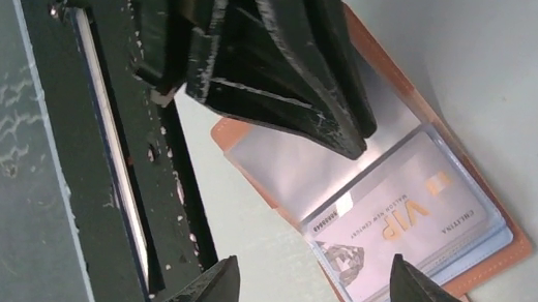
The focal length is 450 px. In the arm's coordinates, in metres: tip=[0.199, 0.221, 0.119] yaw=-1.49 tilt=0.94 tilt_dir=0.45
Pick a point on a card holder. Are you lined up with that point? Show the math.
Card holder: pixel (407, 116)
Going straight down, the gripper lands at: (396, 242)
Error right in the picture: about 0.005 m
Error up in the picture: about 0.066 m
Picture right, in the arm's axes = (cos(yaw), sin(yaw)) = (cos(-1.49), sin(-1.49)) = (0.081, -0.997)
Picture up, in the arm's axes = (-sin(yaw), cos(yaw)) = (0.997, 0.081)
Move = error right * picture right + error up * picture up = 0.005 * (0.081, -0.997) + 0.066 * (0.997, 0.081) = (0.066, 0.000) m
New position = tip + move = (0.199, 0.221) + (0.066, 0.000) = (0.265, 0.221) m
Length of the move = sqrt(0.066^2 + 0.000^2) = 0.066 m
Lined up (within 0.02 m)? 0.066 >= 0.02, so no
